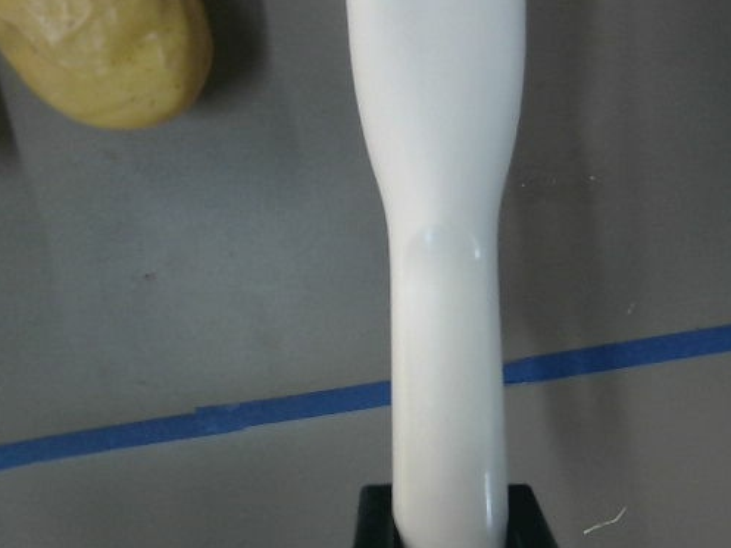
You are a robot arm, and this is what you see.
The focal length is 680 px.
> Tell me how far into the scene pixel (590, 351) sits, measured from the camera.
24.0 centimetres
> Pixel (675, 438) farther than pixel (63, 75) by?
5.5 centimetres
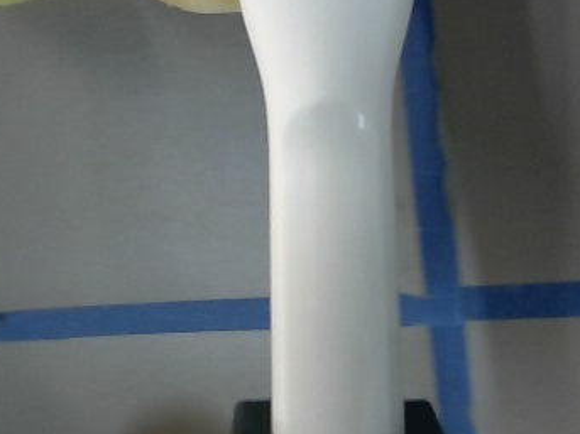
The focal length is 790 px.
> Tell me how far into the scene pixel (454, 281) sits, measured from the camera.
21.6 centimetres
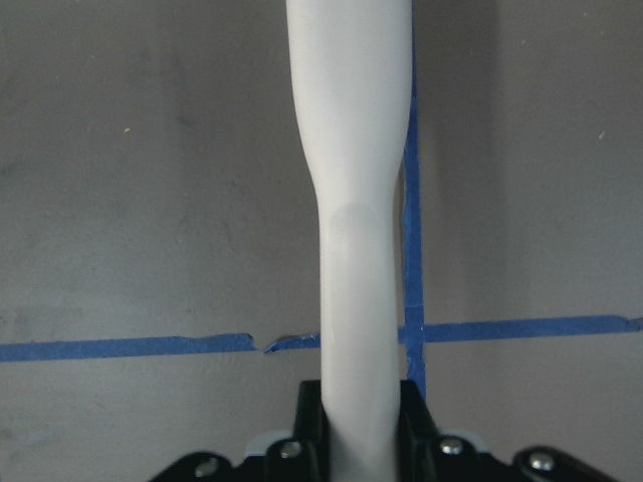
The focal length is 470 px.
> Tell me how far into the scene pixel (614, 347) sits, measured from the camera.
23.6 centimetres
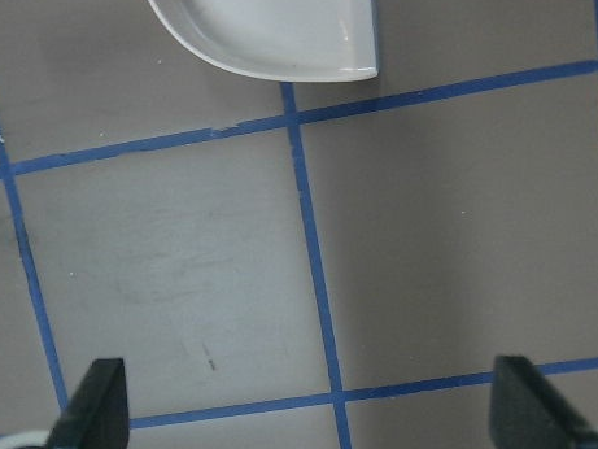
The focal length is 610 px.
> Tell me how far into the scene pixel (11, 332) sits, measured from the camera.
50.8 centimetres
